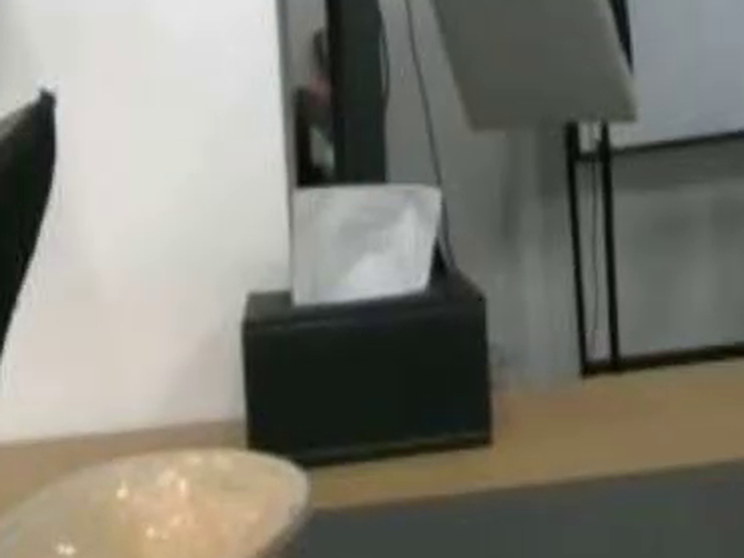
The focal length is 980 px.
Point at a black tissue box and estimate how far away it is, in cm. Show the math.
Pixel: (349, 380)
Opposite edges: (246, 384), (487, 358)
Span in the image = √((487 - 246)² + (384 - 358)²) = 242 px
Real span ≈ 19.4 cm
Depth = focal length × real span / span in the image = 980 × 19.4 / 242 = 78.6 cm
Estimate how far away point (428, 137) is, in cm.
321.2
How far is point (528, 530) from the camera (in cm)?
62.8
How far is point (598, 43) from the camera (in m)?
1.95
